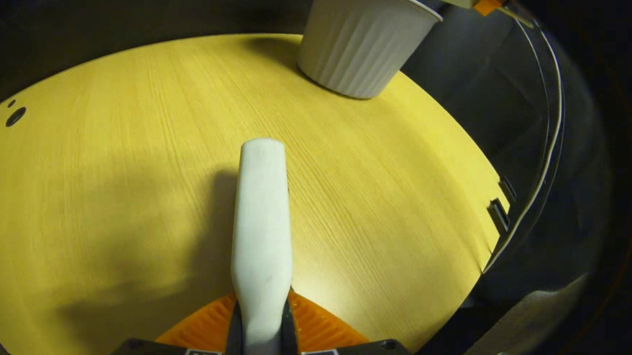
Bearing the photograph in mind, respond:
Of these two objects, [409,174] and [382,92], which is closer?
[409,174]

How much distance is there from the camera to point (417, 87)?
0.56 m

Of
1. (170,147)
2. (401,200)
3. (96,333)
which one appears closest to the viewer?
(96,333)

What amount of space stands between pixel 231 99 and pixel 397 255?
0.958 feet

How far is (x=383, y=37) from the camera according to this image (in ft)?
0.83

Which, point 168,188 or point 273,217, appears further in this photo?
point 168,188

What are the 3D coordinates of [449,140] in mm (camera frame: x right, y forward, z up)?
(299, 442, 93)

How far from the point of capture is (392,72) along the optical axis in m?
0.33

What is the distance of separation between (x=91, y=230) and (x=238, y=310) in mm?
154

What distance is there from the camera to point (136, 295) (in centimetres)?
11.5

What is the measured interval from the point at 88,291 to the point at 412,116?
558mm

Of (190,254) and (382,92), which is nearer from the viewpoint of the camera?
(190,254)

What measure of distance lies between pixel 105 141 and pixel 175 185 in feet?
0.36

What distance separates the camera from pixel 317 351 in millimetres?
68

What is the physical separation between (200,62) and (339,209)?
33.2 cm

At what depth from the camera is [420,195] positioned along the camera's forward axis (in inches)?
11.81

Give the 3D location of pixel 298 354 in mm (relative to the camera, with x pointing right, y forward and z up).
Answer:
(-1, 68, -82)

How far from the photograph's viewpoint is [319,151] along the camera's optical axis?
10.58 inches

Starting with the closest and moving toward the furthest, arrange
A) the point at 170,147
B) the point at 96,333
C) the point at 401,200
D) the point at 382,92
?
the point at 96,333
the point at 170,147
the point at 401,200
the point at 382,92

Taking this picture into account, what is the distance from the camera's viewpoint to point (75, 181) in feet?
0.43

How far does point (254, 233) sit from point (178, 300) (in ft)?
0.33

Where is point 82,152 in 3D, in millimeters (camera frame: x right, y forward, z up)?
(-240, 147, 36)

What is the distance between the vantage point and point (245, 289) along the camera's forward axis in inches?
3.94
